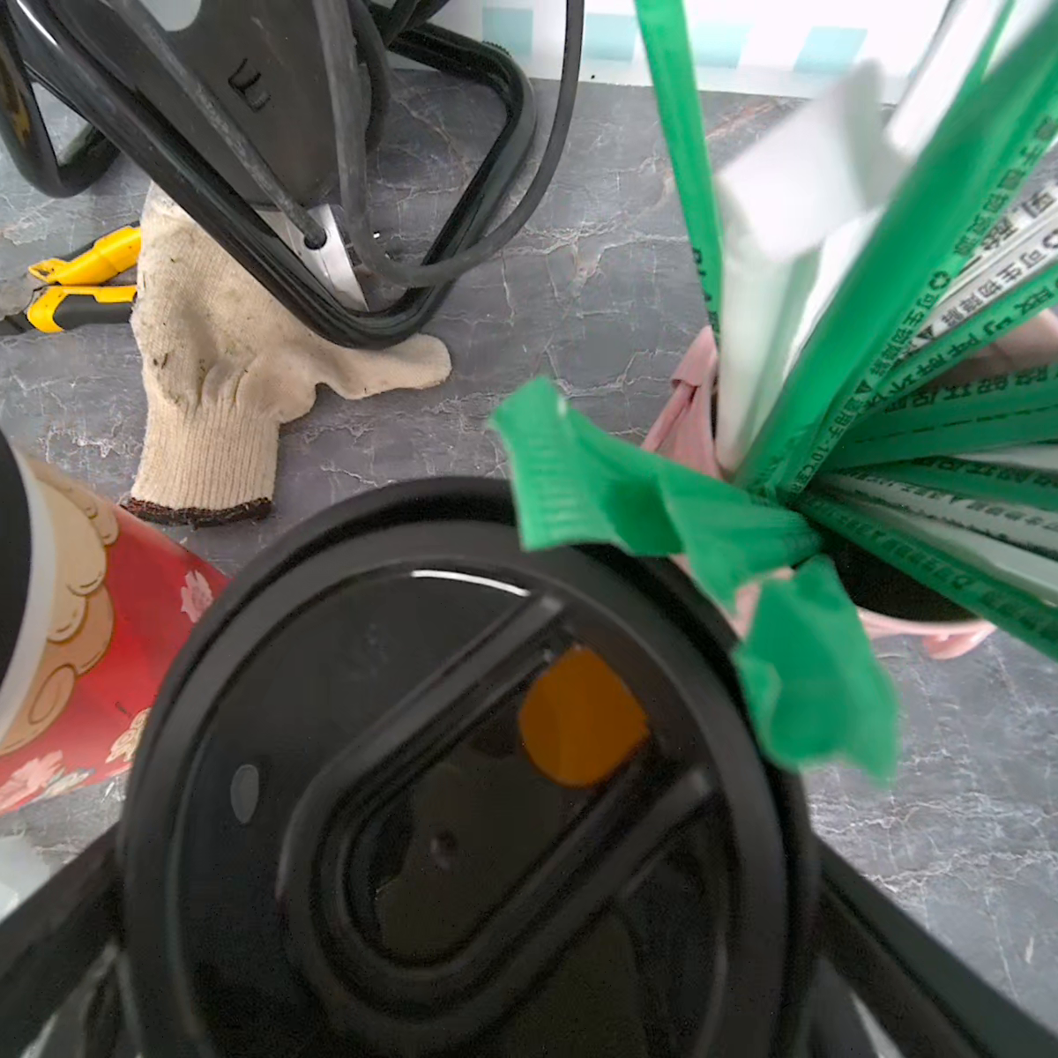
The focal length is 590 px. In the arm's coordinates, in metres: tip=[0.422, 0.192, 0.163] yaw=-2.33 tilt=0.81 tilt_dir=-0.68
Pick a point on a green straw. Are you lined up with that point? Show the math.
Green straw: pixel (669, 60)
Going straight down, the gripper lands at: (493, 785)
Offset right in the image: about 0.040 m
Offset up in the image: about 0.126 m
Image right, in the arm's axes = (cos(yaw), sin(yaw)) = (cos(-2.33), sin(-2.33)) = (-0.688, -0.725)
Image up, in the arm's axes = (-sin(yaw), cos(yaw)) = (0.725, -0.688)
Move = offset right * image right + offset up * image up = 0.040 * (-0.688, -0.725) + 0.126 * (0.725, -0.688) = (0.064, -0.116) m
Goal = tip + move = (0.422, 0.192) + (0.064, -0.116) = (0.486, 0.076) m
Distance to move = sqrt(0.064^2 + (-0.116)^2) = 0.132 m
Lined up (within 0.02 m)? 0.132 >= 0.02, so no
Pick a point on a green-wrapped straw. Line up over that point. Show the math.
Green-wrapped straw: pixel (916, 424)
Going straight down, the gripper lands at: (493, 785)
Offset right in the image: about 0.125 m
Offset up in the image: about 0.095 m
Image right, in the arm's axes = (cos(yaw), sin(yaw)) = (cos(-2.33), sin(-2.33)) = (-0.688, -0.725)
Image up, in the arm's axes = (-sin(yaw), cos(yaw)) = (0.725, -0.688)
Move = offset right * image right + offset up * image up = 0.125 * (-0.688, -0.725) + 0.095 * (0.725, -0.688) = (-0.017, -0.156) m
Goal = tip + move = (0.422, 0.192) + (-0.017, -0.156) = (0.405, 0.036) m
Distance to move = sqrt((-0.017)^2 + (-0.156)^2) = 0.157 m
Lined up before the move (within 0.02 m)? 0.157 >= 0.02, so no
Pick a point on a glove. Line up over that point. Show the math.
Glove: pixel (234, 361)
Going straight down, the gripper lands at: (493, 785)
Offset right in the image: about -0.122 m
Offset up in the image: about 0.176 m
Image right, in the arm's axes = (cos(yaw), sin(yaw)) = (cos(-2.33), sin(-2.33)) = (-0.688, -0.725)
Image up, in the arm's axes = (-sin(yaw), cos(yaw)) = (0.725, -0.688)
Move = offset right * image right + offset up * image up = -0.122 * (-0.688, -0.725) + 0.176 * (0.725, -0.688) = (0.212, -0.033) m
Goal = tip + move = (0.422, 0.192) + (0.212, -0.033) = (0.634, 0.159) m
Distance to move = sqrt(0.212^2 + (-0.033)^2) = 0.215 m
Lined up before the move (within 0.02 m)? 0.215 >= 0.02, so no
